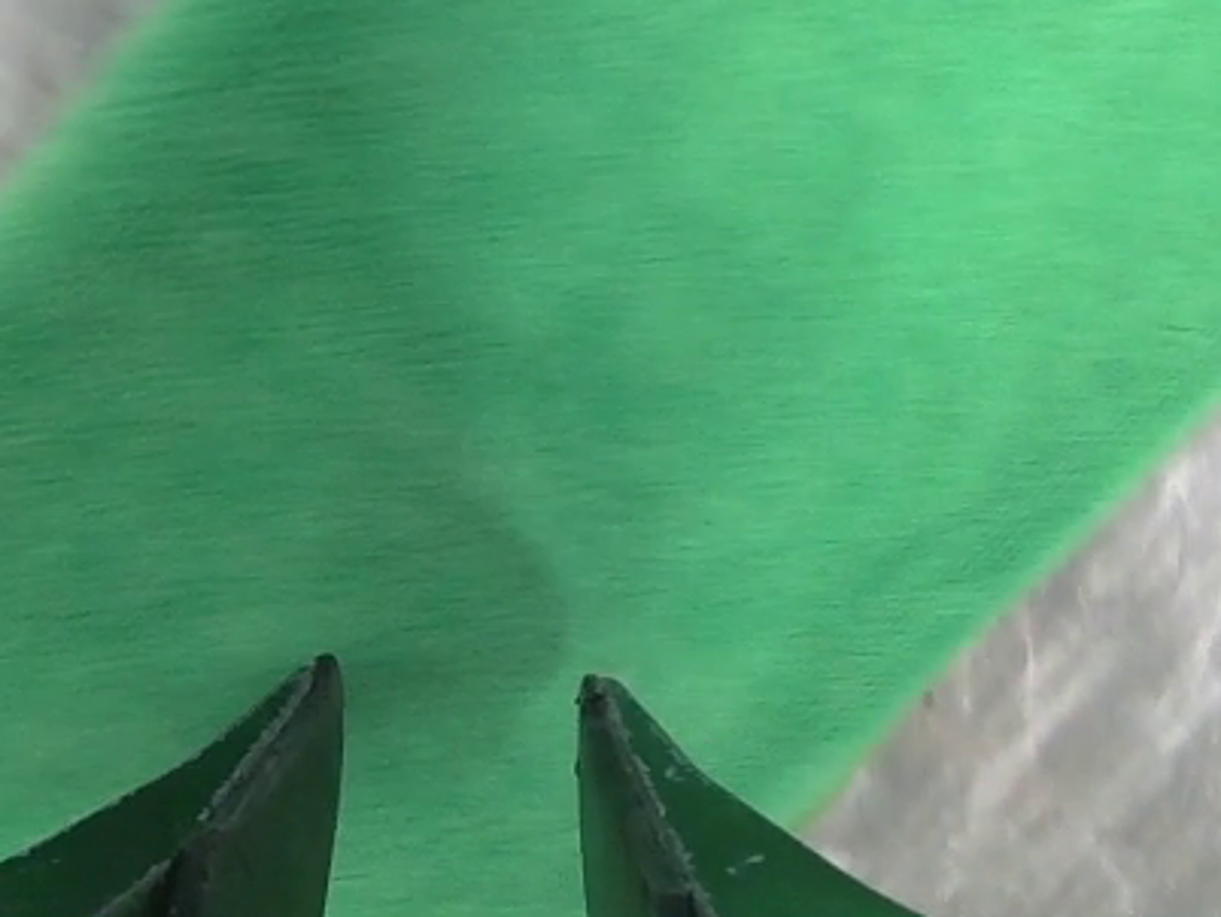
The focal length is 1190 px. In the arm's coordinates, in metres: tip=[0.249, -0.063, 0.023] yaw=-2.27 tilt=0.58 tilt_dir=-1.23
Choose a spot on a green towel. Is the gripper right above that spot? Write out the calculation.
Green towel: at (648, 253)
Where the gripper would land: (430, 650)
Offset right in the image ~ 0.030 m
Offset up in the image ~ 0.051 m
Image right, in the arm's axes = (cos(yaw), sin(yaw)) = (cos(-2.27), sin(-2.27)) = (-0.644, -0.765)
Image up, in the arm's axes = (-sin(yaw), cos(yaw)) = (0.765, -0.644)
Move = offset right * image right + offset up * image up = 0.030 * (-0.644, -0.765) + 0.051 * (0.765, -0.644) = (0.020, -0.056) m
Goal = tip + move = (0.249, -0.063) + (0.020, -0.056) = (0.269, -0.119) m
Distance to move = sqrt(0.020**2 + (-0.056)**2) = 0.059 m
Lined up (within 0.02 m)? 0.059 >= 0.02, so no
